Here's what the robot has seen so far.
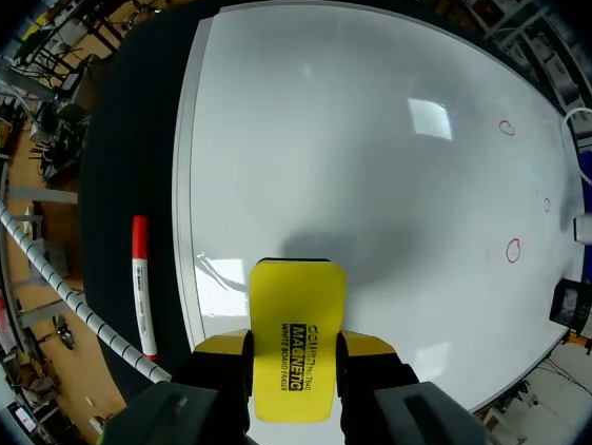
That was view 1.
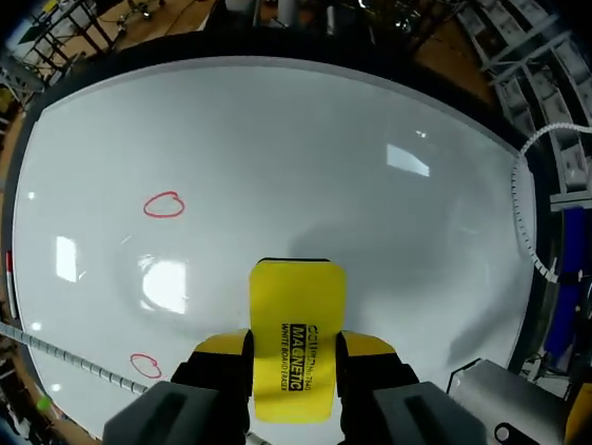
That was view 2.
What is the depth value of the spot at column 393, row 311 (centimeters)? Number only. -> 17.1
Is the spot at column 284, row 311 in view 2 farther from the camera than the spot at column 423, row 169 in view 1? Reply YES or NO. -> NO
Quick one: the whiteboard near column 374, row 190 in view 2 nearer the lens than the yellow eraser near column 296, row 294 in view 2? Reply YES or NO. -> NO
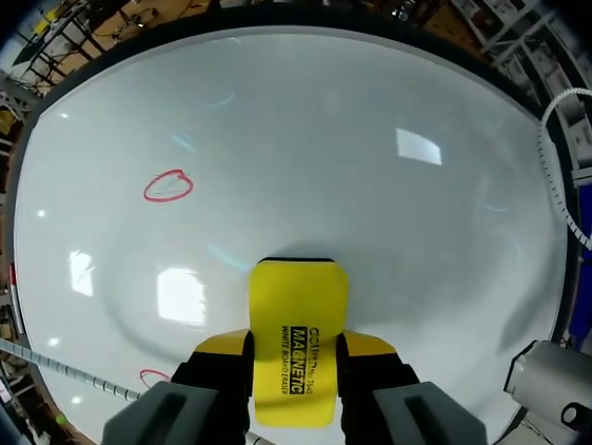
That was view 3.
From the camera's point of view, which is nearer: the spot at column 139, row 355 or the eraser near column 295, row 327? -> eraser near column 295, row 327
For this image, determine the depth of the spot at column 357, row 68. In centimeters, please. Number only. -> 14.0
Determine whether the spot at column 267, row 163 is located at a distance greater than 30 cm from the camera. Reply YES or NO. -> NO
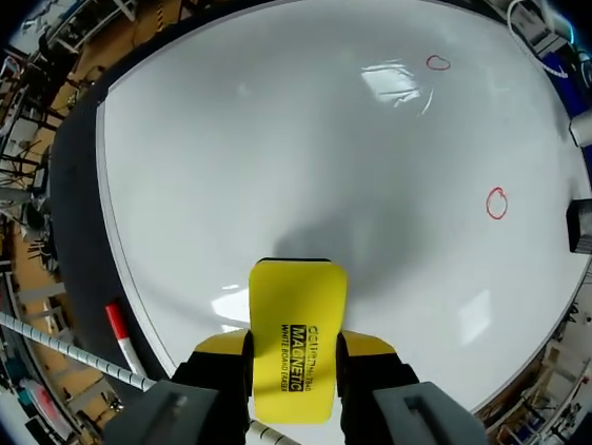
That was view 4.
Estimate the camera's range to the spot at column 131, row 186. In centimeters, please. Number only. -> 16.2
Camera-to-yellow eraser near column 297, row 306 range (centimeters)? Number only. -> 9.4
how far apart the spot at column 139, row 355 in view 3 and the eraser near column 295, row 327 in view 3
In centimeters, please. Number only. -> 14.3
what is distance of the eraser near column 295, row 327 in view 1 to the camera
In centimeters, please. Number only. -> 9.4
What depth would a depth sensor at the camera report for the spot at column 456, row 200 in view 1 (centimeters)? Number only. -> 16.8
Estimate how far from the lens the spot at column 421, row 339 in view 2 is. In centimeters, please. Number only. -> 17.1
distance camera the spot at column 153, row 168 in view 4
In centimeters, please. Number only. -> 16.2
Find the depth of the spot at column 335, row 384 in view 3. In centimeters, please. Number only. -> 9.1
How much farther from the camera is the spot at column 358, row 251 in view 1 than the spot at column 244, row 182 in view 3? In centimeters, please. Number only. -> 3.3
